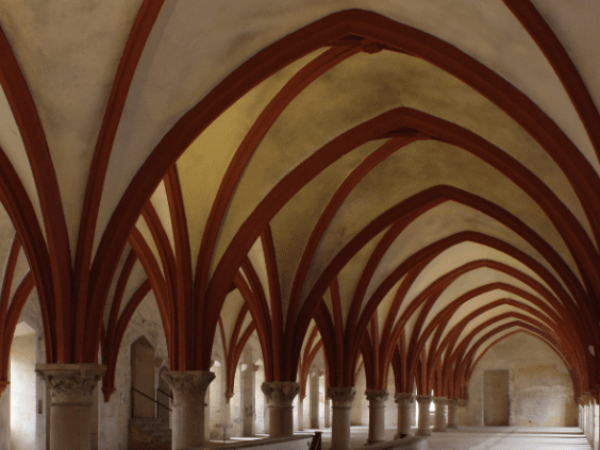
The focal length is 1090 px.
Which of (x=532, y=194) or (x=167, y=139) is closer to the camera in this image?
(x=167, y=139)

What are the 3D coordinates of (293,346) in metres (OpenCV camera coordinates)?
(-0.14, 2.39, 21.48)

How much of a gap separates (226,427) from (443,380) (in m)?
16.1

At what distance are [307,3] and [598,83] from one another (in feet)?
11.9

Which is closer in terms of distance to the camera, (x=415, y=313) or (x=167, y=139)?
(x=167, y=139)

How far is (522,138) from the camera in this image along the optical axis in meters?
16.9

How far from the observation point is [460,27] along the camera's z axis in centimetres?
1239

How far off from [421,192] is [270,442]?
5.98m

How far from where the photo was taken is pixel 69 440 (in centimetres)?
1236

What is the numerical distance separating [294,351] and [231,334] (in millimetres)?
13879

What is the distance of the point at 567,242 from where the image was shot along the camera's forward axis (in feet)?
63.1

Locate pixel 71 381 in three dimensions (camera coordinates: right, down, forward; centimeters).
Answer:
(-269, 184, 1263)

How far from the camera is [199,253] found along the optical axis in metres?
17.2

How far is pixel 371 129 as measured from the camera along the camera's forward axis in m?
17.1

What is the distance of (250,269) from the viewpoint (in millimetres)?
21562

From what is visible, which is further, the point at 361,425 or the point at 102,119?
the point at 361,425

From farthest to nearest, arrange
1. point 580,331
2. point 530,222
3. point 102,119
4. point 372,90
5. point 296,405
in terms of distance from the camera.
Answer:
point 296,405 → point 580,331 → point 530,222 → point 372,90 → point 102,119

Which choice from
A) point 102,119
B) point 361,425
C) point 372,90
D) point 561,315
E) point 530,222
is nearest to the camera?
point 102,119

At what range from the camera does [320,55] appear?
14576 mm

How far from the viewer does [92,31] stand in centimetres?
1166

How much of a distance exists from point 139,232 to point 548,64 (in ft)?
30.9

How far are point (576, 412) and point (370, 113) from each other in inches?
1801

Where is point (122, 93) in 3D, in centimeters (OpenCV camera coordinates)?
(-201, -150, 1221)
